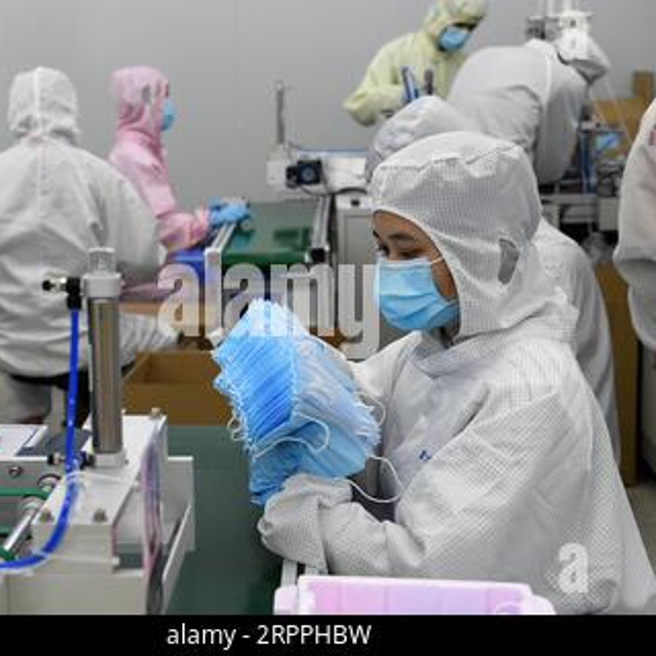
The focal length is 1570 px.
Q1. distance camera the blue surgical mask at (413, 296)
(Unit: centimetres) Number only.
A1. 214.9

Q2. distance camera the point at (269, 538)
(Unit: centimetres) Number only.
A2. 201.0

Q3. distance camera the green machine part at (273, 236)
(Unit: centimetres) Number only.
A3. 387.3

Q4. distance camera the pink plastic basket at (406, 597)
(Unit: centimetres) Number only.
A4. 172.4

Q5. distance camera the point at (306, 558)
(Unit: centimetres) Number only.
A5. 199.3

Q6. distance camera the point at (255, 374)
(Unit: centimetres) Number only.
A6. 203.4

